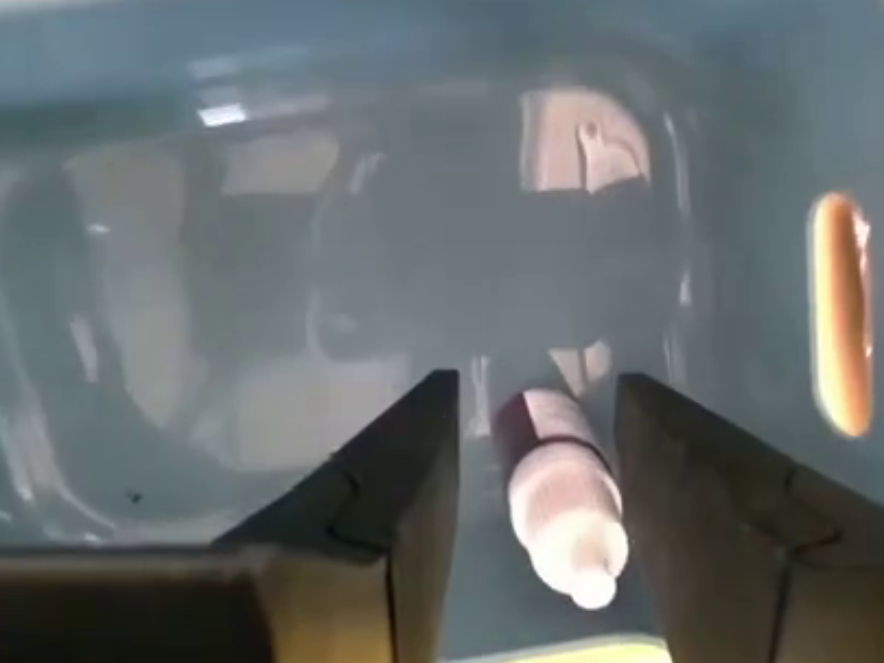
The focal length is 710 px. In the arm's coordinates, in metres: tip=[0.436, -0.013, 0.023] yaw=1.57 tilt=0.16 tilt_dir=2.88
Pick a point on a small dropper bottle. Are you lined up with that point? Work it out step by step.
Small dropper bottle: at (561, 484)
Where the gripper would land: (525, 347)
Gap right in the picture ≈ 0.002 m
Gap up in the picture ≈ -0.011 m
Picture right, in the arm's axes = (cos(yaw), sin(yaw)) = (cos(1.57), sin(1.57)) = (0.001, 1.000)
Picture up, in the arm's axes = (-sin(yaw), cos(yaw)) = (-1.000, 0.001)
Move = gap right × picture right + gap up × picture up = 0.002 × (0.001, 1.000) + (-0.011) × (-1.000, 0.001) = (0.011, 0.002) m
Target = tip + move = (0.436, -0.013) + (0.011, 0.002) = (0.447, -0.011) m
Distance to move = √(0.011² + 0.002²) = 0.011 m
Lined up (within 0.02 m)? 0.011 < 0.02, so yes
